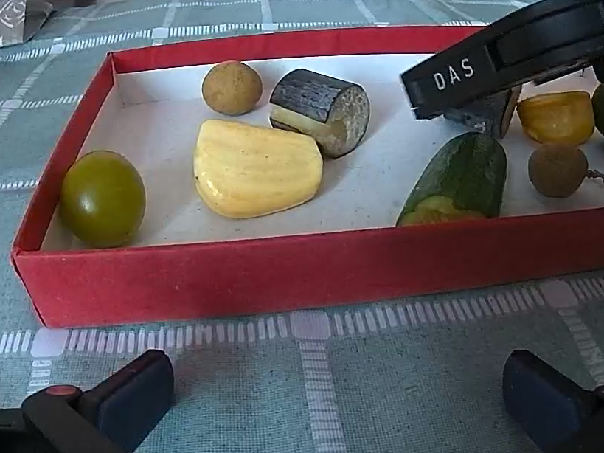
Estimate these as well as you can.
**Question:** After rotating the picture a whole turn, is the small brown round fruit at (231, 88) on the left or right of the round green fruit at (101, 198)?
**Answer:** Right

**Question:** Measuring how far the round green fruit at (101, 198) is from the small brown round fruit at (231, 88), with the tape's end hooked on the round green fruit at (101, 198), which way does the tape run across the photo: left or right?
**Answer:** Right

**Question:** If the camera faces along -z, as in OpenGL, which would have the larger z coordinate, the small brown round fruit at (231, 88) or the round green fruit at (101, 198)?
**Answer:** The round green fruit

